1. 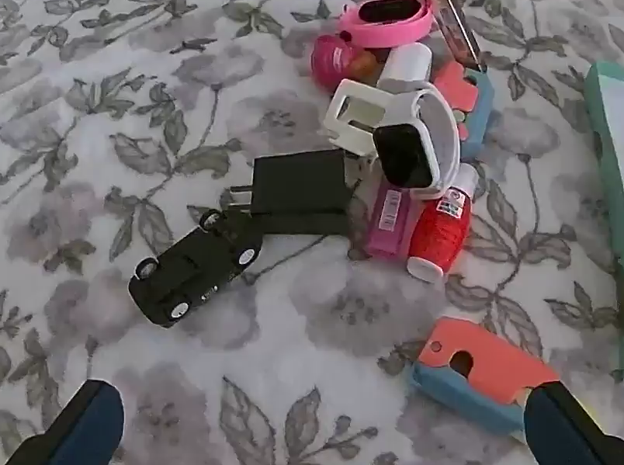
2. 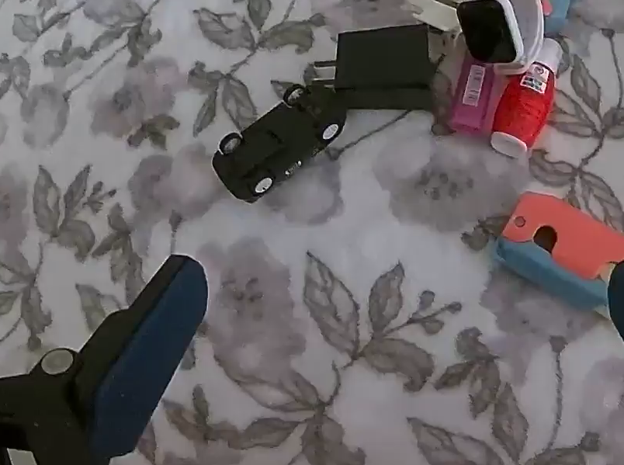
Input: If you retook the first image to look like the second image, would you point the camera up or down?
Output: down
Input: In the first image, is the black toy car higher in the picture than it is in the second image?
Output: no
